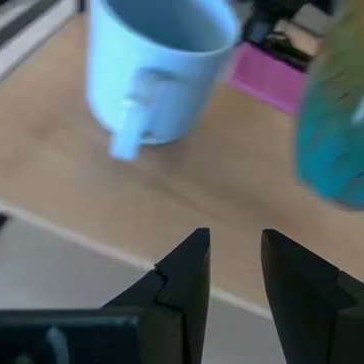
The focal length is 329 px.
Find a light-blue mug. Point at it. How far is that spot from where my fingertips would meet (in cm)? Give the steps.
Where the fingertips would meet: at (237, 242), depth ≈ 11.0 cm
Light-blue mug: at (154, 71), depth ≈ 17.9 cm
Forward = object depth − fingertip depth = 17.9 − 11.0 = 6.9 cm
Right of the fingertips ≈ -3.9 cm
Down from the fingertips ≈ -8.2 cm
Distance = √(forward² + right² + down²) = √(6.9² + (-3.9)² + (-8.2)²) = 11.4 cm
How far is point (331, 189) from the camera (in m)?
0.196
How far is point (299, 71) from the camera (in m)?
0.647
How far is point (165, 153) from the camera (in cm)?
24.9
